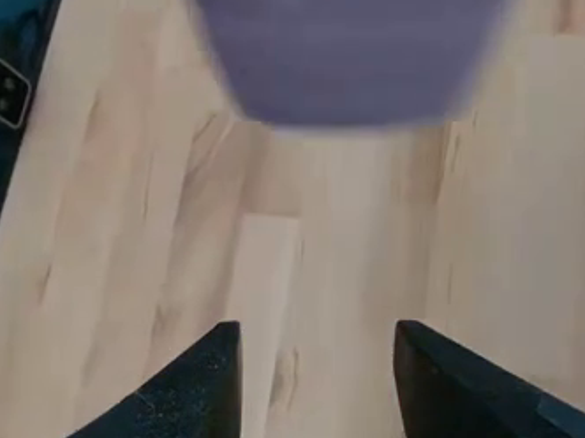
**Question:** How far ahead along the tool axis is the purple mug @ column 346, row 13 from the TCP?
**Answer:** Approximately 3.0 cm

